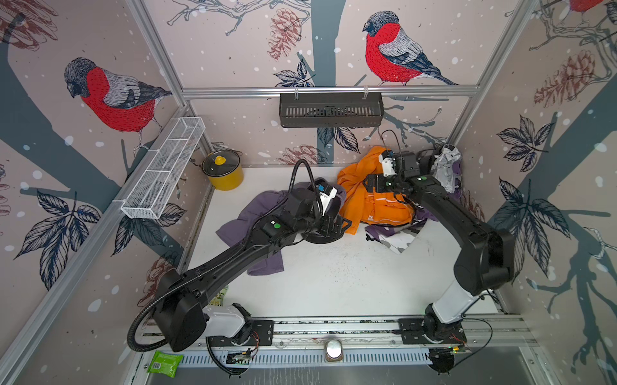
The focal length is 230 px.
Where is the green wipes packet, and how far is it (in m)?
(162, 363), 0.687 m
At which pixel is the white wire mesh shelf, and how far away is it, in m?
(160, 169), 0.791 m
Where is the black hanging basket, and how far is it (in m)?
(299, 110), 1.082 m
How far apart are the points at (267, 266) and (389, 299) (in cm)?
45.3
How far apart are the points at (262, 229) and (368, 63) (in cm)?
75.1
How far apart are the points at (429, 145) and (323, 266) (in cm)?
81.2
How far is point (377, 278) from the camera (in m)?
0.869
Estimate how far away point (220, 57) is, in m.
0.874
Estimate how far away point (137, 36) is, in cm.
74.9
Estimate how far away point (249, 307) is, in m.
0.808
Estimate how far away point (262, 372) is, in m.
0.686
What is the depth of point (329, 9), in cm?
77.2
